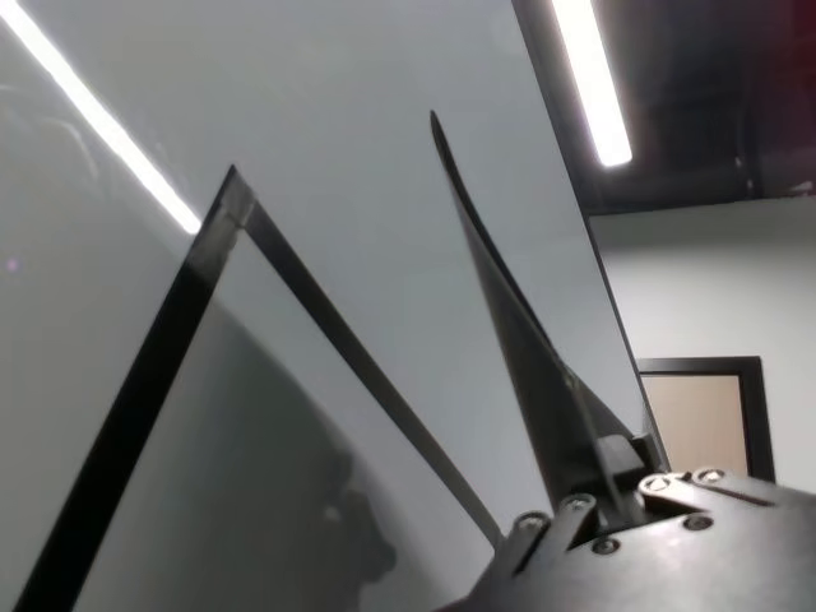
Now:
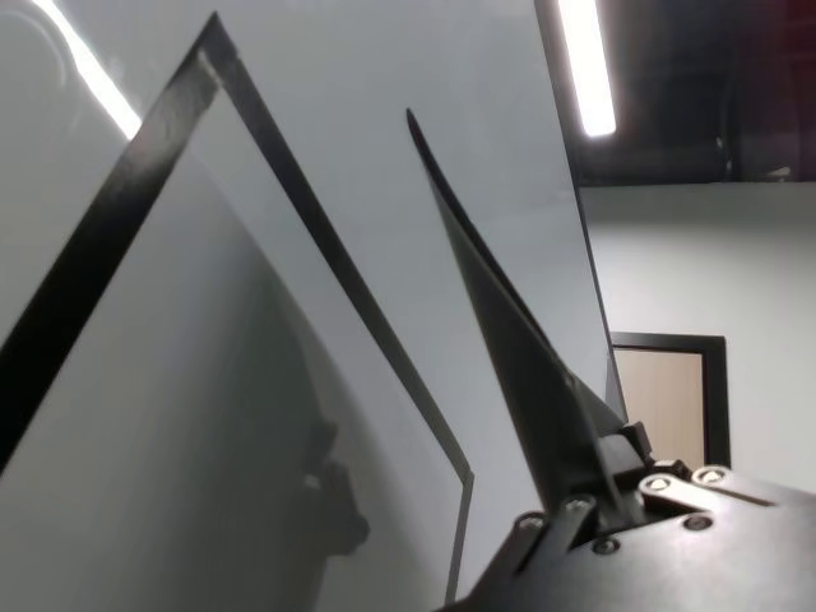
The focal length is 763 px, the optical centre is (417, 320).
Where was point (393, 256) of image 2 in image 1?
[408, 343]
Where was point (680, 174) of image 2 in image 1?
[701, 195]
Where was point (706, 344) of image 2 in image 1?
[742, 365]
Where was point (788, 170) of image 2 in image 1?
[810, 184]
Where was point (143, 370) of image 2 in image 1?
[186, 495]
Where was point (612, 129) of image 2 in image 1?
[628, 158]
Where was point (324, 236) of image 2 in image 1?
[341, 339]
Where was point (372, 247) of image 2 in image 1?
[388, 339]
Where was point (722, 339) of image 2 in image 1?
[757, 359]
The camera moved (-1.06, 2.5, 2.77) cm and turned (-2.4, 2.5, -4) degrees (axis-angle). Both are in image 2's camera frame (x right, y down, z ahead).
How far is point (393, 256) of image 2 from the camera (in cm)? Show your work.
Match in image 1: (408, 343)
Lens distortion: small
Without the rotation = (408, 343) rotated by (2.4, -2.5, 4) degrees = (374, 309)
Disparity in y = 309 - 256 = 53 px
Pixels from centre = 309 - 320 = -11 px
Depth = (focal length * move down - pixels from centre * move ahead) / disparity = (763 * 2.5 - (-11) * 2.77) / 53 = (1907.5 - (-30.47)) / 53 = 1937.97 / 53 = 36.6 cm
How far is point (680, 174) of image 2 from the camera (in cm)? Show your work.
Match in image 1: (701, 195)
Lens distortion: small
Without the rotation = (701, 195) rotated by (2.4, -2.5, 4) degrees = (675, 183)
Disparity in y = 183 - 174 = 9 px, too small to triangulate
Estimated depth ~ 246.9 cm
